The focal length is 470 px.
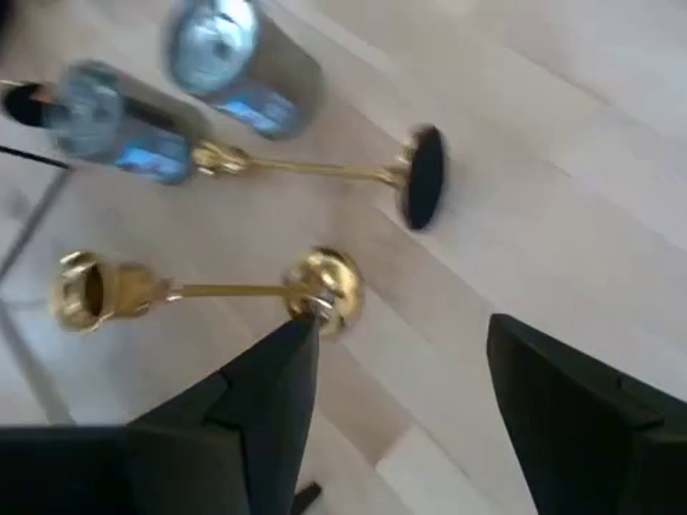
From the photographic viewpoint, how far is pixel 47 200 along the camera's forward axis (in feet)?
1.65

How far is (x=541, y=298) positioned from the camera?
0.28m

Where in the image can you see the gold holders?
(195,293)

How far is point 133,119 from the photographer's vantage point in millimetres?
347

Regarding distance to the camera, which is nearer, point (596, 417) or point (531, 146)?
point (596, 417)

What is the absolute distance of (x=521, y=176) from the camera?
295 millimetres

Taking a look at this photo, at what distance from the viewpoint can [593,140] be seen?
0.28 metres

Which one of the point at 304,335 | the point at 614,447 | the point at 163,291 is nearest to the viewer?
the point at 614,447

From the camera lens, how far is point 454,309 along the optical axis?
0.31m

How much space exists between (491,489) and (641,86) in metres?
0.26

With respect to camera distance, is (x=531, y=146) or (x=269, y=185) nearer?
(x=531, y=146)

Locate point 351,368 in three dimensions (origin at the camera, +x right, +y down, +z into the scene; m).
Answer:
(0.006, 0.080, 0.336)

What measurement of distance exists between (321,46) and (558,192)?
21.8 cm

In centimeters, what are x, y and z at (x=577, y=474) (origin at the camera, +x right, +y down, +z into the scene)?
(3.6, 3.3, 6.9)

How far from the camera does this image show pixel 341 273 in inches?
13.33

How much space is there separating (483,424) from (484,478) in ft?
0.11

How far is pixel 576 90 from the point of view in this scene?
0.935 feet

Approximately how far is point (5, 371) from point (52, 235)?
0.16 metres
